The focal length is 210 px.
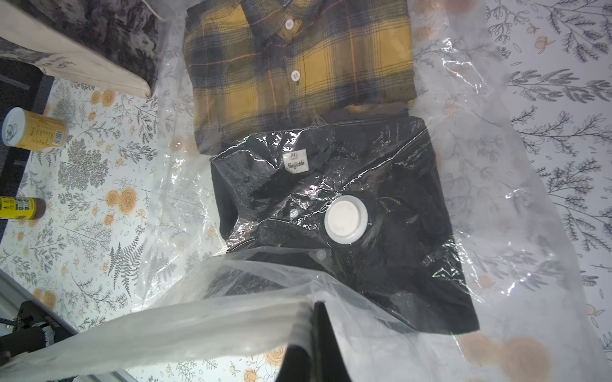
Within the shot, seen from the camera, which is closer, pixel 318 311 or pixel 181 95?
pixel 318 311

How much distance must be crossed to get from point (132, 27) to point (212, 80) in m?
0.21

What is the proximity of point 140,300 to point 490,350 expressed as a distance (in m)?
0.51

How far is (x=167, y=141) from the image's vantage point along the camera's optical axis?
394mm

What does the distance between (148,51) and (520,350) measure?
0.68 meters

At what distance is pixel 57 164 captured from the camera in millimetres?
474

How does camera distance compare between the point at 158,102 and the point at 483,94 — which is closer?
the point at 483,94

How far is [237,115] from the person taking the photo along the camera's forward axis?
30.3cm

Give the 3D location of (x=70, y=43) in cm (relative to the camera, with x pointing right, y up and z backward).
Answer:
(-34.9, 20.4, -31.4)

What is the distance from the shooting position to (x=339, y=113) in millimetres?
269

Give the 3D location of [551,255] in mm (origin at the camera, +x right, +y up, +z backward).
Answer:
(258, -63, -227)

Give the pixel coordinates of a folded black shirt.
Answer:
(380, 274)

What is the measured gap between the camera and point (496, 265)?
23.9cm

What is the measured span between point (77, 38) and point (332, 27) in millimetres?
374

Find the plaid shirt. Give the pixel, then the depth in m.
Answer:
(298,66), 0.276 m

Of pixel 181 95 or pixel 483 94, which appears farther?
pixel 181 95

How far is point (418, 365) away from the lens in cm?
24.9

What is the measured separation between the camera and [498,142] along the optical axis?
0.823 feet

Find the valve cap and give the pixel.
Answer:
(346,219)

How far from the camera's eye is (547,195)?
0.23 meters
